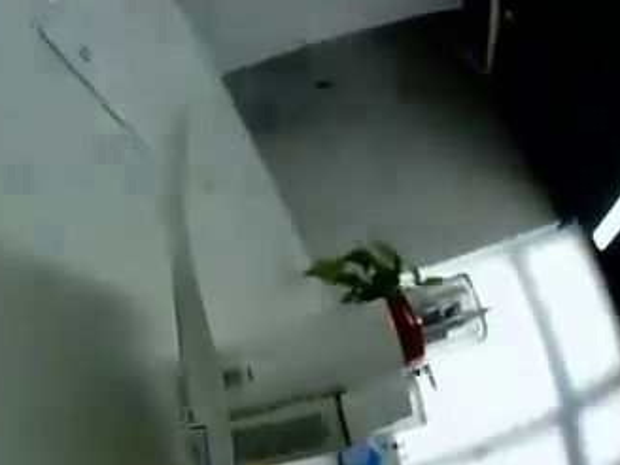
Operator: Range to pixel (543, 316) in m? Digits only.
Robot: 2.24
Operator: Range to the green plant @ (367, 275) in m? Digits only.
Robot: 0.97
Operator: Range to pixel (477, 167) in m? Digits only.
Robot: 2.76
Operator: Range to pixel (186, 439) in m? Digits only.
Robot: 0.19
